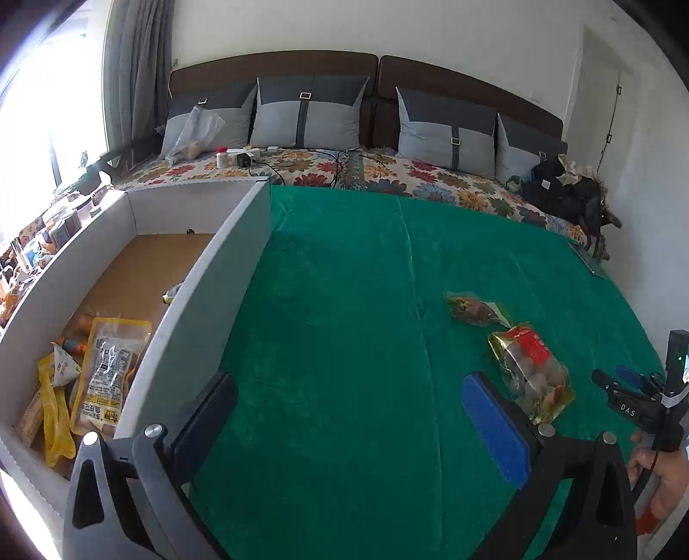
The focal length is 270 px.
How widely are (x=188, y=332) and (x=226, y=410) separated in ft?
0.385

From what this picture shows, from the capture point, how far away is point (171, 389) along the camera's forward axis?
5.93 inches

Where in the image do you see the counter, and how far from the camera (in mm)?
[344,323], 309 mm

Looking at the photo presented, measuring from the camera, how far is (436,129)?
1.054m

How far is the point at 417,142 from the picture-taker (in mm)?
1097

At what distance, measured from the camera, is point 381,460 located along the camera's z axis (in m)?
0.199

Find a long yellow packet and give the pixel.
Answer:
(54, 413)

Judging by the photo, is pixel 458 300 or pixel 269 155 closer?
pixel 458 300

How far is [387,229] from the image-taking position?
472 mm

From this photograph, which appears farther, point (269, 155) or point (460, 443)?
point (269, 155)

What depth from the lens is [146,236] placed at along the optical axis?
1.316 feet

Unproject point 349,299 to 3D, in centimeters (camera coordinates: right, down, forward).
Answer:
(0.2, 0.4, 33.7)

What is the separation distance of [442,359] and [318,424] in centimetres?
15.4

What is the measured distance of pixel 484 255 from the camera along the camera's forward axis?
452mm

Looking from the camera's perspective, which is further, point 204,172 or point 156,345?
point 204,172

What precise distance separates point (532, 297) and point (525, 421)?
411mm

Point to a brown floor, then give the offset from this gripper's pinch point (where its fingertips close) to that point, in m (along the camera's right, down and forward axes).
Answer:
[161,262], offset (-0.302, -0.090, 0.223)

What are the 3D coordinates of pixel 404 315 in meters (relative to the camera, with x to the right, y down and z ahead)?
(0.071, 0.023, 0.327)

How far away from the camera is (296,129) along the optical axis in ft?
3.464

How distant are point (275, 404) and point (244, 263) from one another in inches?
6.97
